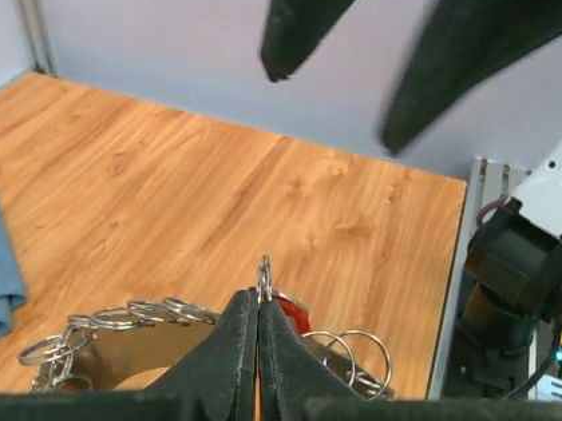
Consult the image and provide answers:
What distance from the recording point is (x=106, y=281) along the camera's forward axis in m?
0.525

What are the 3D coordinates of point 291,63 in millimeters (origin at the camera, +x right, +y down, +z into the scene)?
(2, -38, 138)

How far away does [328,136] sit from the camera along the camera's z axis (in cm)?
80.7

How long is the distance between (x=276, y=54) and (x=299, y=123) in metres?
0.684

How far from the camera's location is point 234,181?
66.8 centimetres

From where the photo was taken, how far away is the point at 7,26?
0.827 metres

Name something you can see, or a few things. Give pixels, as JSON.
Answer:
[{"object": "red tag", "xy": [292, 309]}]

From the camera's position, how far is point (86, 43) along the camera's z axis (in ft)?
2.817

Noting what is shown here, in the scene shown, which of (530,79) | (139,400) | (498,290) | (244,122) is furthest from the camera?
(244,122)

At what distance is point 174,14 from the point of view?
0.776 meters

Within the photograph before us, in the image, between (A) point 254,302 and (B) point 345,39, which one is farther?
(B) point 345,39

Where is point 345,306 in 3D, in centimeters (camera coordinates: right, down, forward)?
(6.5, 9.7, 52.4)

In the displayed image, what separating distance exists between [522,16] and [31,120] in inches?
29.71

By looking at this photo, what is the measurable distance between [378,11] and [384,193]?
0.228 meters

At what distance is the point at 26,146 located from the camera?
0.697m

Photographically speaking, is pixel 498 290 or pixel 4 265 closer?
pixel 498 290

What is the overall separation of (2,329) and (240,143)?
0.393 meters

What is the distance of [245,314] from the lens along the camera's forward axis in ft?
0.404
